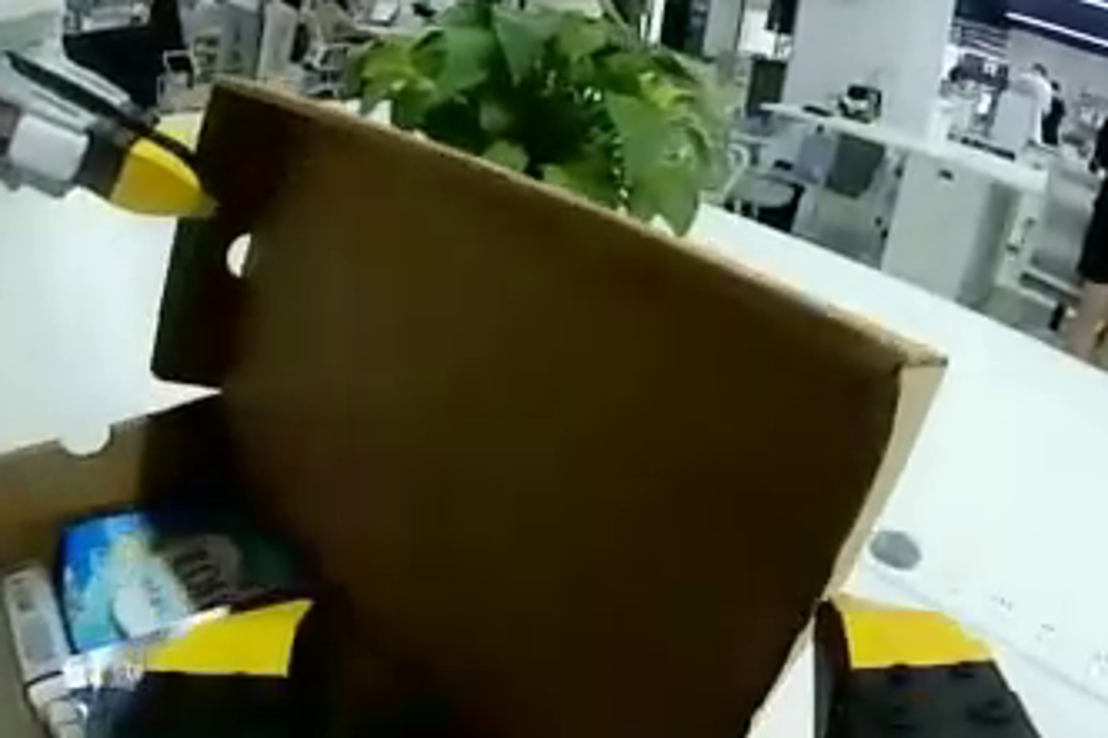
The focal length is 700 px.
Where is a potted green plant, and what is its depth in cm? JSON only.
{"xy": [555, 98], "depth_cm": 59.2}
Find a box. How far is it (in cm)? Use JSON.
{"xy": [445, 409], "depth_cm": 19.7}
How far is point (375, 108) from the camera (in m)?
0.650
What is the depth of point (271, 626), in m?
0.096
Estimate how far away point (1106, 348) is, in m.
2.103
